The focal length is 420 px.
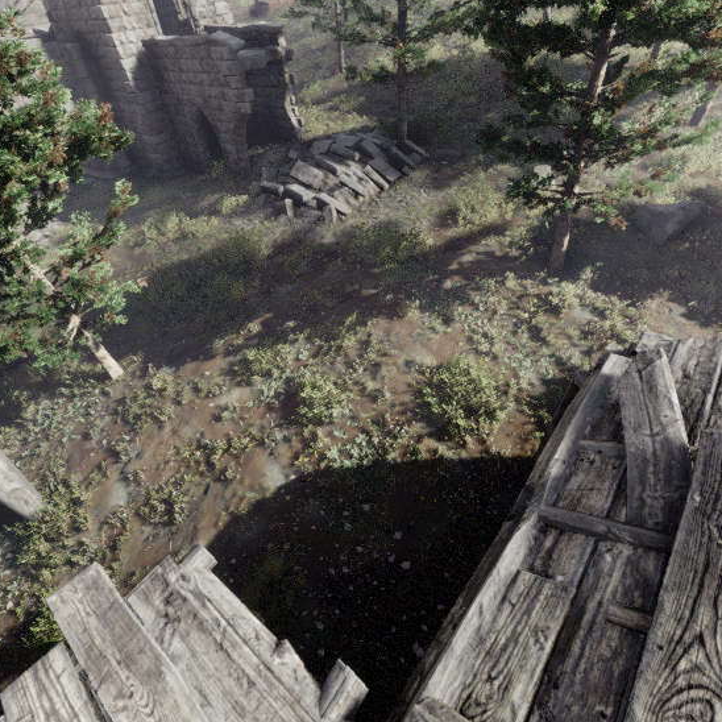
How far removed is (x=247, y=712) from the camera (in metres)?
2.95

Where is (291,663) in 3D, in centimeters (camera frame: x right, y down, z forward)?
(-53, 228, 321)

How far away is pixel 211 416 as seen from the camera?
385 inches

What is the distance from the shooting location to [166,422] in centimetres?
991

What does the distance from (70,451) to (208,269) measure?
273 inches

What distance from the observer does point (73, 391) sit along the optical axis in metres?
11.8

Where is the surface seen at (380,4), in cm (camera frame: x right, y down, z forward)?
(139, -2648, 3087)

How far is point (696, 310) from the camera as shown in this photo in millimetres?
9950

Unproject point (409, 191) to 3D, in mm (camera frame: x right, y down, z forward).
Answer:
(1657, -5899, 14587)

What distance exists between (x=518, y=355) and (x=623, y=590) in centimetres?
716

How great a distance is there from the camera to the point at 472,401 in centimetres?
858

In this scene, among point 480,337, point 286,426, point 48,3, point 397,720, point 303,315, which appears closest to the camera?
point 397,720

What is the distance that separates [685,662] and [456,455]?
5899 mm

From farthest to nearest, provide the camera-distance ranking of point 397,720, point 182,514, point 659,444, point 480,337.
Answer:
1. point 480,337
2. point 182,514
3. point 659,444
4. point 397,720

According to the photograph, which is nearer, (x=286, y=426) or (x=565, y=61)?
(x=286, y=426)

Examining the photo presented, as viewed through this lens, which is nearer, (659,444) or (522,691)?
(522,691)

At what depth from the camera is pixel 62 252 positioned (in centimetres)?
925

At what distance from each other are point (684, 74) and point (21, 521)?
15.7 meters

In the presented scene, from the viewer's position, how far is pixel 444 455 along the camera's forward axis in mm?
8261

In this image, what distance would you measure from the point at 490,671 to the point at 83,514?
29.8ft

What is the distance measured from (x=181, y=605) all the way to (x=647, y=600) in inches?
141

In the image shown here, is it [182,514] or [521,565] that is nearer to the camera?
[521,565]

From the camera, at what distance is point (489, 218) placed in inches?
502
